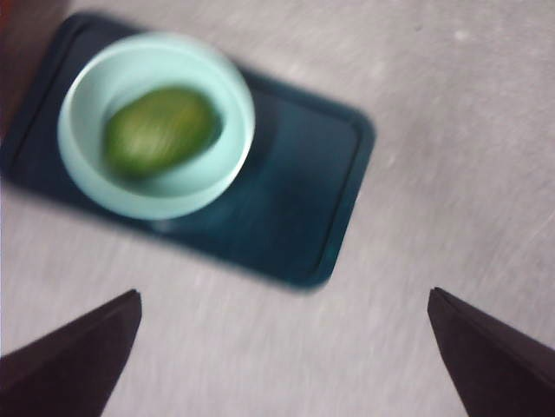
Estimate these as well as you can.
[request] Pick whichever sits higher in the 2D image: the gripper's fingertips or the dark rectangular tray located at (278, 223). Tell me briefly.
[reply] The dark rectangular tray located at (278, 223) is higher in the 2D image.
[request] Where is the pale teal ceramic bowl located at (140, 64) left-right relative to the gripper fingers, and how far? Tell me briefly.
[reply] Should be 98mm to the left.
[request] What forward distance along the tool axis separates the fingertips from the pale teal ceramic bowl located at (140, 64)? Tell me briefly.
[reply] About 179mm.
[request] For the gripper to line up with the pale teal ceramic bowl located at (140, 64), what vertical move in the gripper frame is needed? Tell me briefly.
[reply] Shift 66mm up to line up.
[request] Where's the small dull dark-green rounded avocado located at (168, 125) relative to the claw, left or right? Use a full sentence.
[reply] It's left for the small dull dark-green rounded avocado located at (168, 125).
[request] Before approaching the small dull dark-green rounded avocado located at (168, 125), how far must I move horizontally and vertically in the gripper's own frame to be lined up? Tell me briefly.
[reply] Move the gripper 78mm to the left and 29mm up.
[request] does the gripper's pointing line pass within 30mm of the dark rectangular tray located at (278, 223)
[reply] nope
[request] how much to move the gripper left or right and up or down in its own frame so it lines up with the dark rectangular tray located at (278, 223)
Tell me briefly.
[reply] The gripper should go 5mm to the left and 51mm down.
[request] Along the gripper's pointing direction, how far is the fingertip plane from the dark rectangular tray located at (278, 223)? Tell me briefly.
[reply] 179mm forward.
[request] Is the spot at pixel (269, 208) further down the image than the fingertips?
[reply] Nope.
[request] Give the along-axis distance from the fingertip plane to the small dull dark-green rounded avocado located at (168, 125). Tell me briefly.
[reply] About 160mm, forward only.
